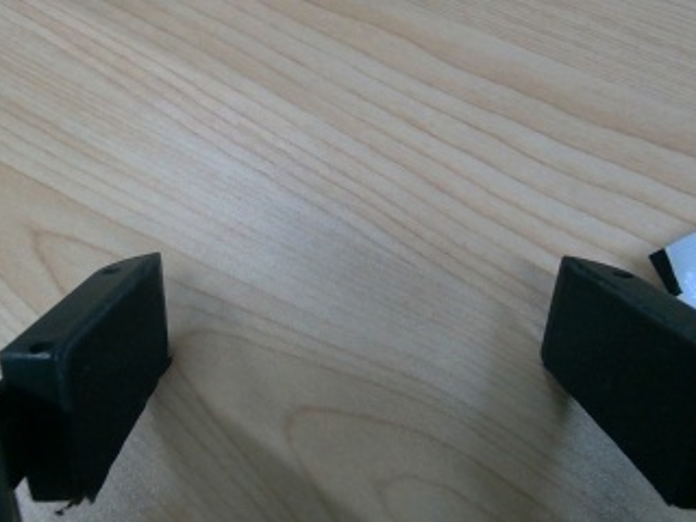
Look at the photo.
Operator: Need depth of the spot at pixel (547, 429) from the camera. Roughly is fine.
Robot: Maybe 4 in.
Operator: The spot at pixel (5, 90) and the spot at pixel (651, 292): which is further from the camera?
Robot: The farther one is the spot at pixel (5, 90).
Operator: Using depth, how far is the spot at pixel (246, 259) from the spot at pixel (494, 266)? Roughly is fine.
Robot: That's roughly 2 in.
Operator: Hey, which is nearer the camera, the spot at pixel (590, 405) or the spot at pixel (494, 266)?
Robot: Closer: the spot at pixel (590, 405)
Operator: What's the distance to the spot at pixel (625, 468) from the camera position? Roughly is fine.
Robot: Estimated at 4 in.
Operator: Could you estimate how far the spot at pixel (246, 259) is from the camera? Roughly is fine.
Robot: The camera is 4 in from the spot at pixel (246, 259).
Operator: Taking depth into account, what's the distance between the spot at pixel (5, 90) and the spot at pixel (547, 429)? Roughly is fine.
Robot: ~7 in
